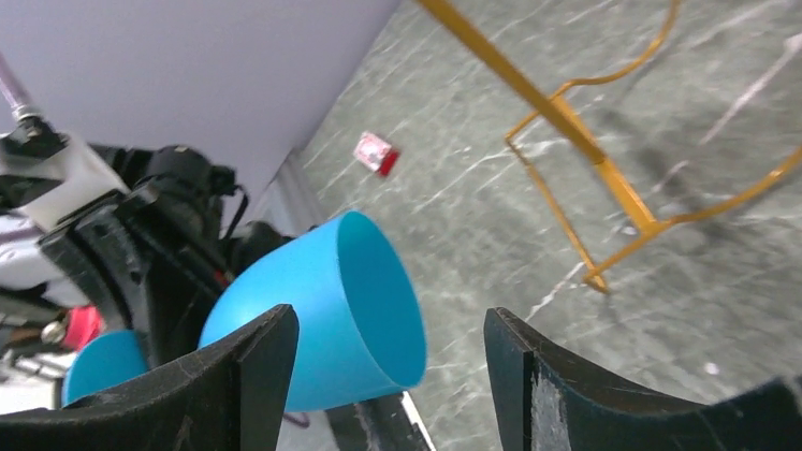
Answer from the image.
What lateral offset separates the blue cup @ x=335, y=274 from the gripper's fingertips? Tell me briefly.
Answer:
Probably 0.02 m left.
What distance along the pointing axis separates the jaws from the blue cup @ x=335, y=274? Tell me briefly.
Answer:
Roughly 0.03 m.
